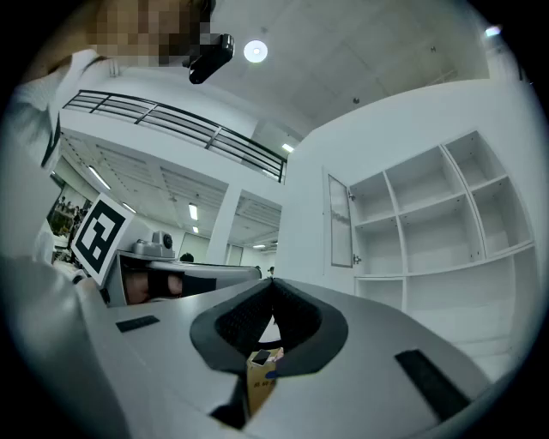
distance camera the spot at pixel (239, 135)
2.37 meters from the camera.

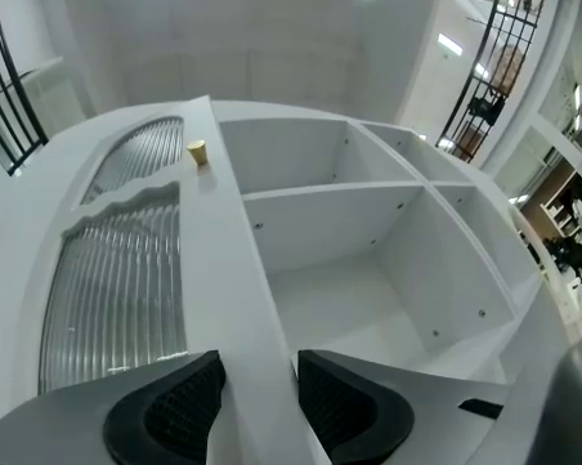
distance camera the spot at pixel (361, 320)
0.42 meters from the camera.

